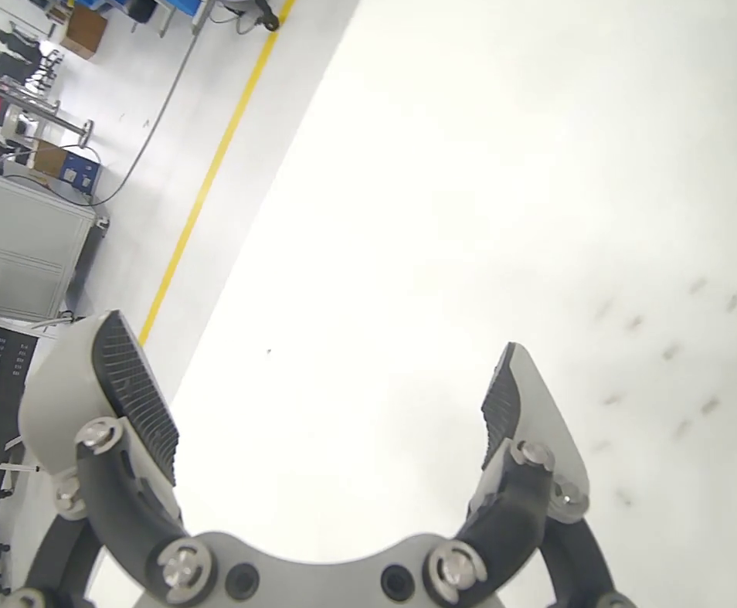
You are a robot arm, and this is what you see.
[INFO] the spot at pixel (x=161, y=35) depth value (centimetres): 266
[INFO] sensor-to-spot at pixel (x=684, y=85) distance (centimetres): 18
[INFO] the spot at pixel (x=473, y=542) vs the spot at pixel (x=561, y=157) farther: spot at pixel (x=561, y=157)
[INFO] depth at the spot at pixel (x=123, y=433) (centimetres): 7
